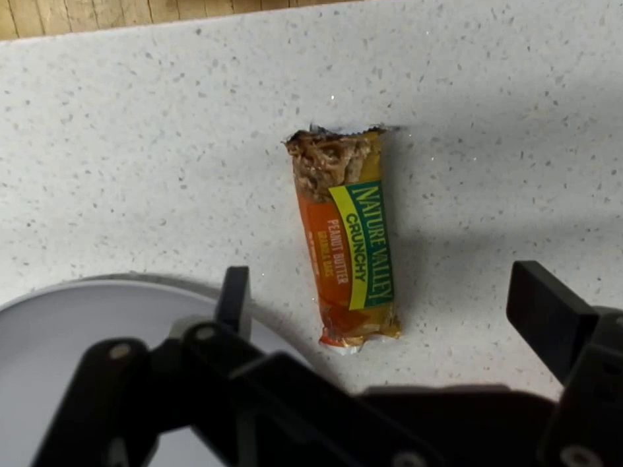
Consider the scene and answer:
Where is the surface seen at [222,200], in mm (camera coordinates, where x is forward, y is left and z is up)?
(251, 47, 18)

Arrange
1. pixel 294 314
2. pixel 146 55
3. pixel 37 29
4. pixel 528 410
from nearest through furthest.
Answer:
1. pixel 528 410
2. pixel 146 55
3. pixel 294 314
4. pixel 37 29

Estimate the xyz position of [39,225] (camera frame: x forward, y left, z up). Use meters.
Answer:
(0.252, 0.146, 0.004)

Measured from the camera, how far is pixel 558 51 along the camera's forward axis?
0.23 metres

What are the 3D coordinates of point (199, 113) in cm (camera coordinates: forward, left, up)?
(23.5, 5.5, 5.9)

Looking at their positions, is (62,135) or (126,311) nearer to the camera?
(62,135)

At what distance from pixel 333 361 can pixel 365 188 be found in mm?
118

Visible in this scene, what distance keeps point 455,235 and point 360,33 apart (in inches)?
4.55

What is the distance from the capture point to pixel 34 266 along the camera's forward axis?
10.26 inches

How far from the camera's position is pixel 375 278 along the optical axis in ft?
0.80

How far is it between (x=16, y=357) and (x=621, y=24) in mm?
362

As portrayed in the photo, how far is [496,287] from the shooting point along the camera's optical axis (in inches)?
10.86

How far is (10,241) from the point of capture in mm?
255

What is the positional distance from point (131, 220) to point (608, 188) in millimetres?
250

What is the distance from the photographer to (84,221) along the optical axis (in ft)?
0.83

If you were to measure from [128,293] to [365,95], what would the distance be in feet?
0.54

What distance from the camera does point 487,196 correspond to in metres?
0.26

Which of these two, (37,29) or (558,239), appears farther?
(37,29)

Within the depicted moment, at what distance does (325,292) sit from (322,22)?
0.428 ft

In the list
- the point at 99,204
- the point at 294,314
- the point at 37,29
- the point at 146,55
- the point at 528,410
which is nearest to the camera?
the point at 528,410

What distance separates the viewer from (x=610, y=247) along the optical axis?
269mm

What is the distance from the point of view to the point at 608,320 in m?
0.12

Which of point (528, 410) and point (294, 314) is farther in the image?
point (294, 314)
